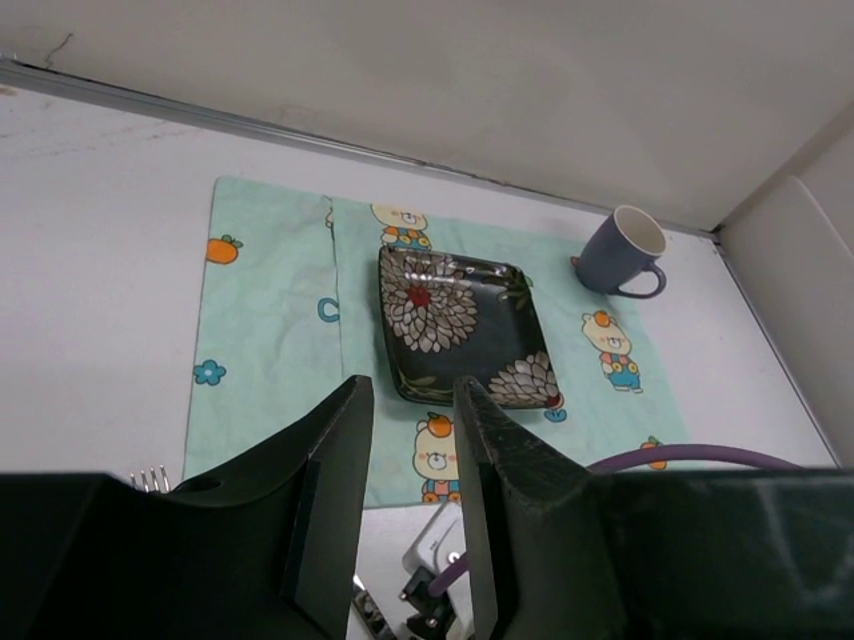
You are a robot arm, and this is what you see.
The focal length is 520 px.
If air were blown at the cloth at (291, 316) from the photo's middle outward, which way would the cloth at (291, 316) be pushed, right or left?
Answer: Left
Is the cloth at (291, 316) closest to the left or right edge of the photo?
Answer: Left
